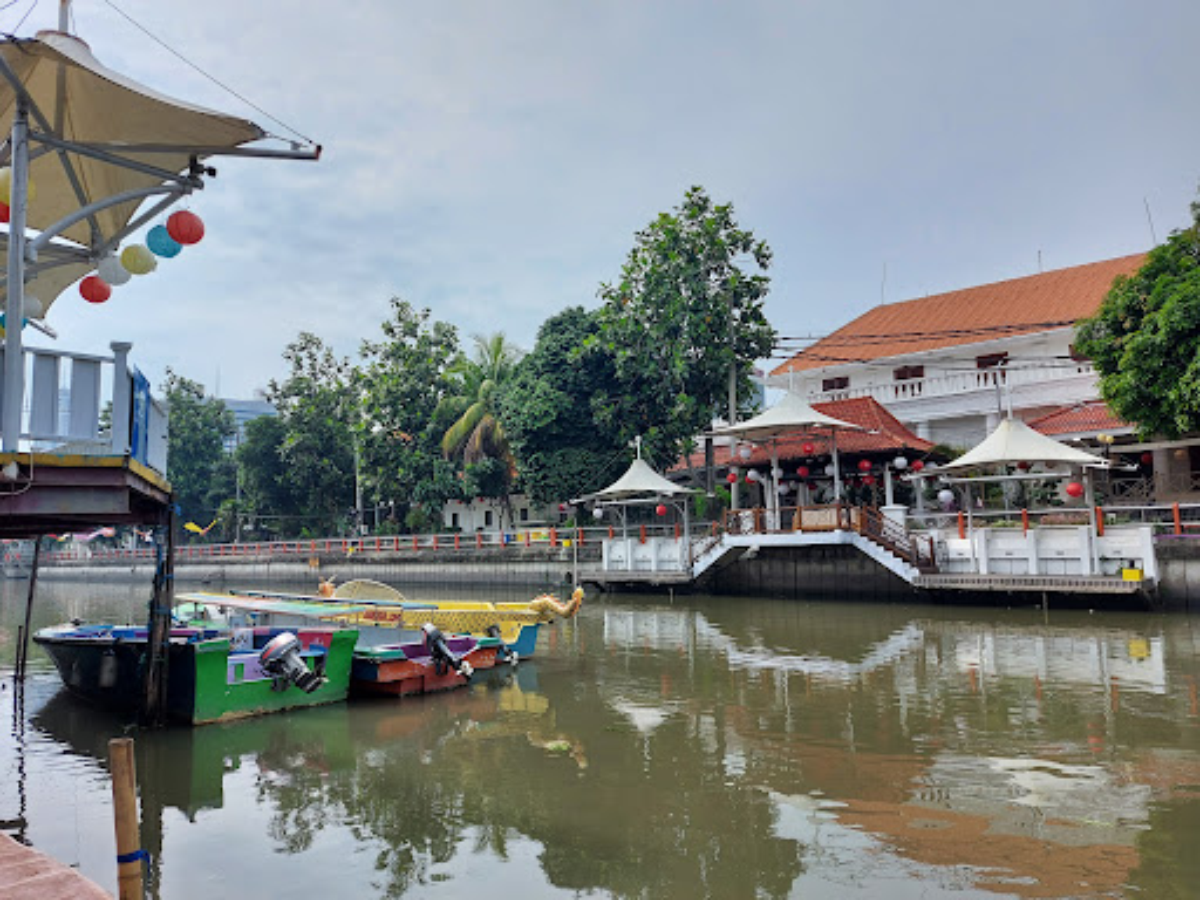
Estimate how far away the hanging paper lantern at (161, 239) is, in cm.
708.6
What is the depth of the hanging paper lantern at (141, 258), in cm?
710.2
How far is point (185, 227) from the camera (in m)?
6.777
